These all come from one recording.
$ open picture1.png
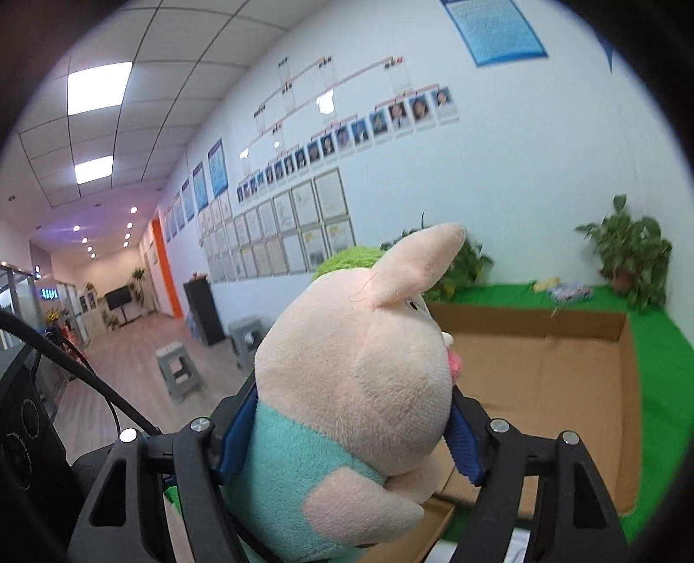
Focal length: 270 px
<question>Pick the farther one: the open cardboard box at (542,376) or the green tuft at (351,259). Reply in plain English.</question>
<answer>The open cardboard box, by depth.</answer>
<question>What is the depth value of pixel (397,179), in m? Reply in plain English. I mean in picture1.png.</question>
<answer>Somewhere near 1.258 meters.</answer>
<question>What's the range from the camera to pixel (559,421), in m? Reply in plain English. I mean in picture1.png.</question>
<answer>It's about 0.255 meters away.</answer>
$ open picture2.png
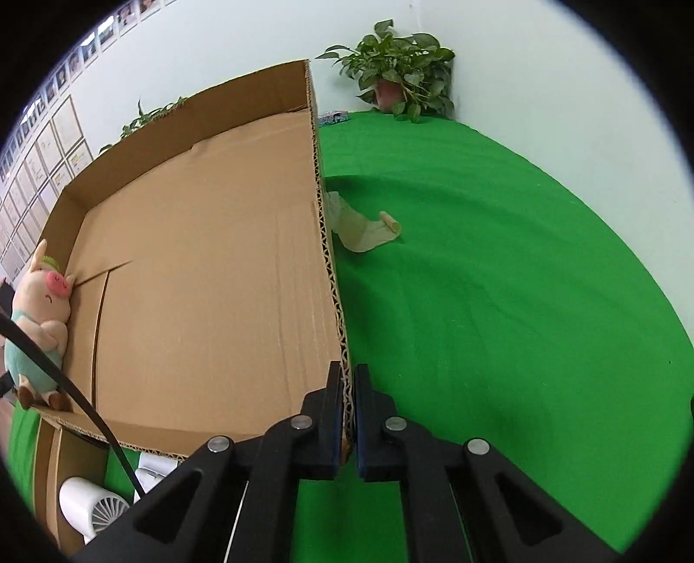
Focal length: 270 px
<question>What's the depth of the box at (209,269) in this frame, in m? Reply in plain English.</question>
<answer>0.168 meters from the camera.</answer>
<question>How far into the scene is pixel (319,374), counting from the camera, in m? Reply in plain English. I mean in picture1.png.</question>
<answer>The depth is 0.088 meters.</answer>
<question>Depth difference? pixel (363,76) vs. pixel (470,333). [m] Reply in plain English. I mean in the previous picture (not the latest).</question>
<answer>About 0.635 meters.</answer>
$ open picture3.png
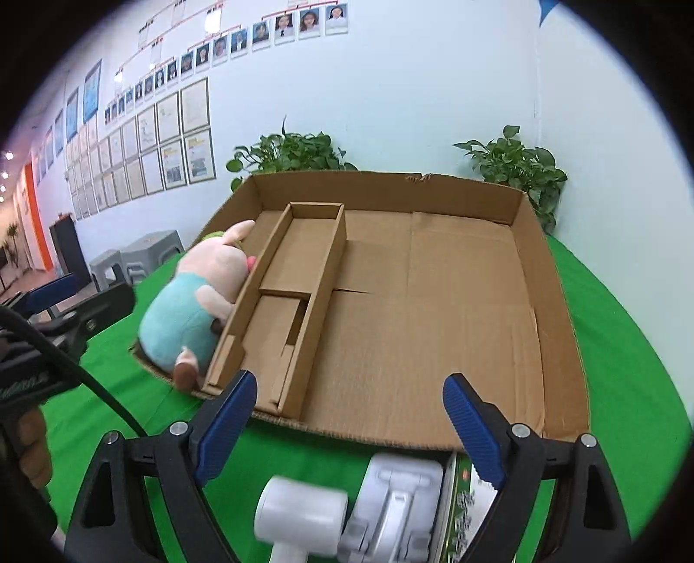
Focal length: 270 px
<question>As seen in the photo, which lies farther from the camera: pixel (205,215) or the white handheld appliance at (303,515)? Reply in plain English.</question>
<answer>Pixel (205,215), I'd say.</answer>
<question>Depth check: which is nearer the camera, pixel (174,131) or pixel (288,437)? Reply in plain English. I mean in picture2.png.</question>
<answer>It's pixel (288,437).</answer>
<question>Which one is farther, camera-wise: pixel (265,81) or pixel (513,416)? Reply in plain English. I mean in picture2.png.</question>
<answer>Pixel (265,81) is the more distant one.</answer>
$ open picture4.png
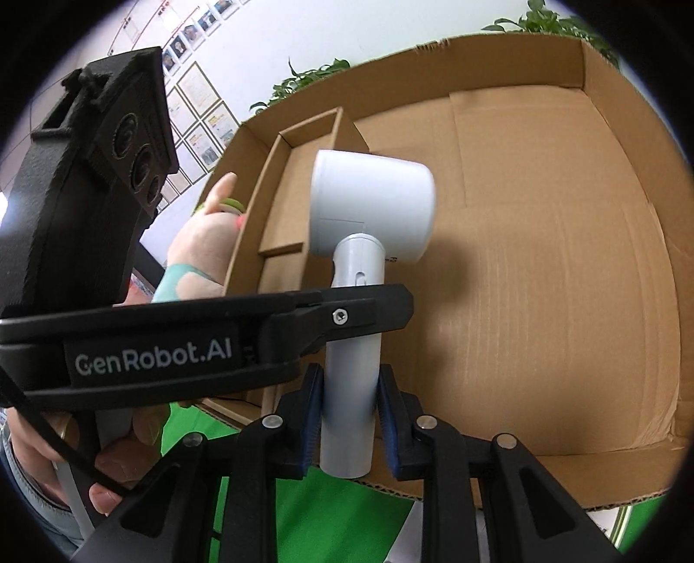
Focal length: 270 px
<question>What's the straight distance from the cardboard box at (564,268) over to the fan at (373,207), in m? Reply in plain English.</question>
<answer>It's about 0.125 meters.</answer>
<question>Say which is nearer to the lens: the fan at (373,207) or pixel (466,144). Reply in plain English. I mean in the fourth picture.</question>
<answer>It's the fan at (373,207).</answer>
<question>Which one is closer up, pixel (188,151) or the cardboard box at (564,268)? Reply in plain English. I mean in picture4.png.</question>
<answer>It's the cardboard box at (564,268).</answer>
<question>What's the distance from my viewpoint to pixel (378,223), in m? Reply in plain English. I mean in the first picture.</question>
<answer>Somewhere near 1.416 meters.</answer>
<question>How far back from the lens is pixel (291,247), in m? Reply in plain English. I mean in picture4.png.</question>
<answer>It's about 0.197 meters away.</answer>
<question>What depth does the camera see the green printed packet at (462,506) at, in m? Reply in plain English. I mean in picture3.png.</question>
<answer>Roughly 0.128 meters.</answer>
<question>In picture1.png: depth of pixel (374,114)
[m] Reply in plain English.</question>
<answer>Approximately 1.181 meters.</answer>
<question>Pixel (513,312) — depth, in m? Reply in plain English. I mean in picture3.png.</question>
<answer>Somewhere near 0.268 meters.</answer>
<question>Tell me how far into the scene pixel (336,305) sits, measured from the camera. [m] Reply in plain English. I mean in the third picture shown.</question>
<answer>The depth is 0.303 meters.</answer>
